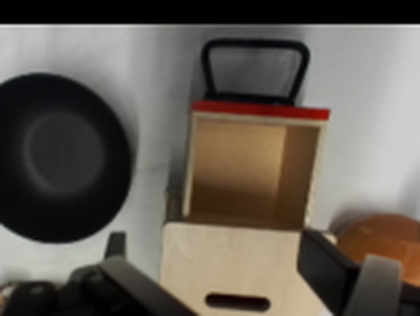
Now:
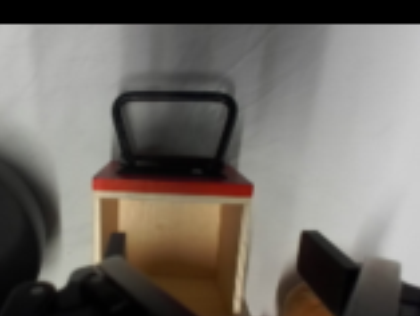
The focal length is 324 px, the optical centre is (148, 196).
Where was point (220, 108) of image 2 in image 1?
[292, 58]
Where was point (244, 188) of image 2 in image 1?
[322, 113]
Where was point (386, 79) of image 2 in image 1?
out of view
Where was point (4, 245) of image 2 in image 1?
[84, 181]
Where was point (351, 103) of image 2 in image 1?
[405, 58]
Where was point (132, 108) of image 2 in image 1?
[212, 57]
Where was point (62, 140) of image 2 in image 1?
[148, 85]
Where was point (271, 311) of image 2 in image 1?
hidden
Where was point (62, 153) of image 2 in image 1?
[147, 97]
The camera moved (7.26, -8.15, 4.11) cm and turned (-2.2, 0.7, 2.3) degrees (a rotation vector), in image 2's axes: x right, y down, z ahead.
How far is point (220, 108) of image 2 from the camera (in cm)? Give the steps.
Match in image 1: (292, 58)
Lens distortion: small
Corrected for the turn = (292, 58) rotated by (2.2, -0.7, -2.3) degrees = (284, 38)
Shift in y = 38 - 108 = -70 px
Pixels from centre = 38 - 196 = -158 px
Depth = (focal length * move down - pixels from centre * move ahead) / shift = (324 * (-8.15) - (-158) * 4.11) / (-70) = (-2640.6 - (-649.38)) / (-70) = -1991.22 / (-70) = 28.4 cm
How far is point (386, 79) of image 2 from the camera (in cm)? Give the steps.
Match in image 1: out of view, so can't triangulate
Depth ~ 27.9 cm
